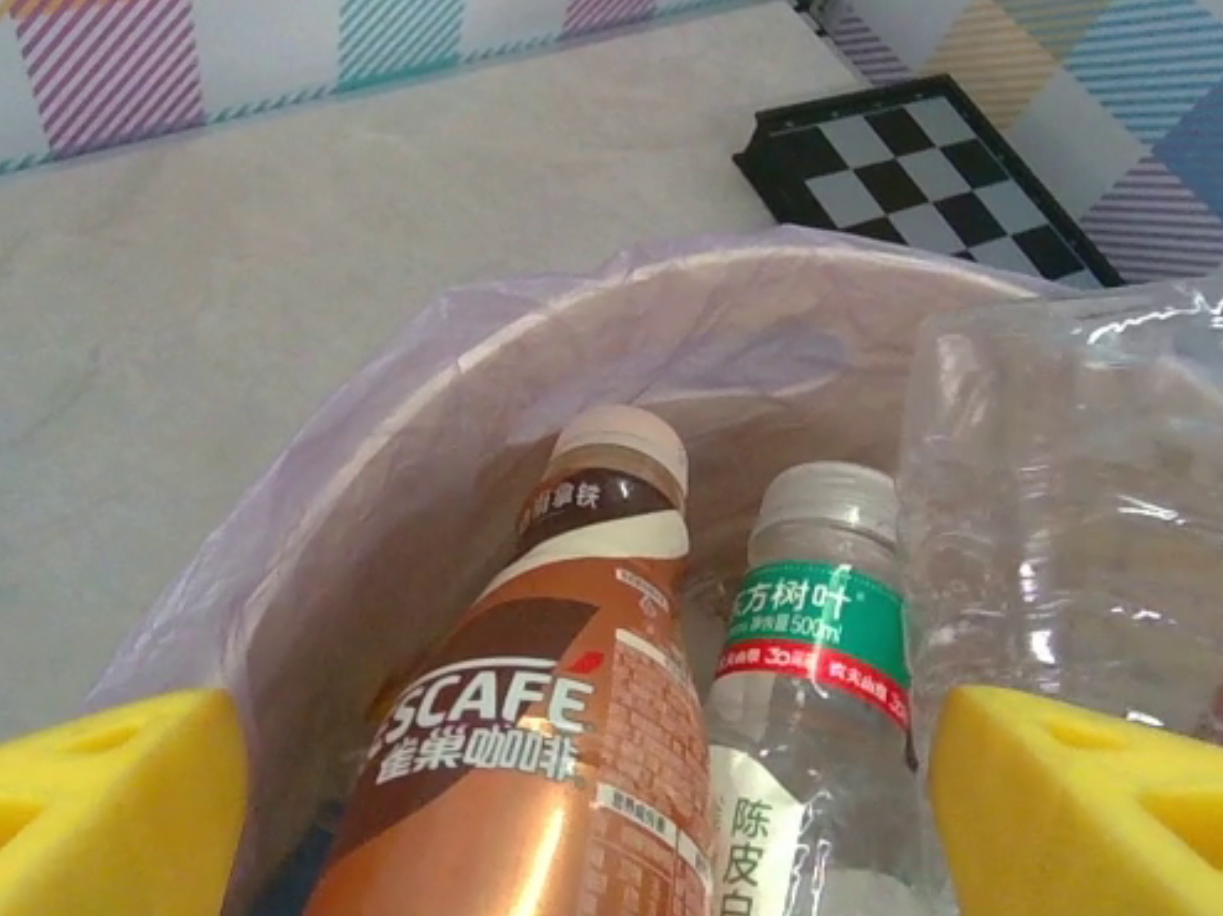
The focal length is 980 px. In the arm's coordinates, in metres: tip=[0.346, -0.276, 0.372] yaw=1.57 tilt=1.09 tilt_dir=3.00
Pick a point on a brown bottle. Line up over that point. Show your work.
Brown bottle: at (526, 823)
Where the gripper would land: (498, 832)
Gap right in the picture ≈ 0.004 m
Gap up in the picture ≈ 0.001 m
Picture right, in the arm's axes = (cos(yaw), sin(yaw)) = (cos(1.57), sin(1.57)) = (0.001, 1.000)
Picture up, in the arm's axes = (-sin(yaw), cos(yaw)) = (-1.000, 0.001)
Move = gap right * picture right + gap up * picture up = 0.004 * (0.001, 1.000) + 0.001 * (-1.000, 0.001) = (-0.001, 0.004) m
Goal = tip + move = (0.346, -0.276) + (-0.001, 0.004) = (0.345, -0.272) m
Length of the move = sqrt((-0.001)^2 + 0.004^2) = 0.004 m
Lined up to begin with (within 0.02 m)? 0.004 < 0.02, so yes
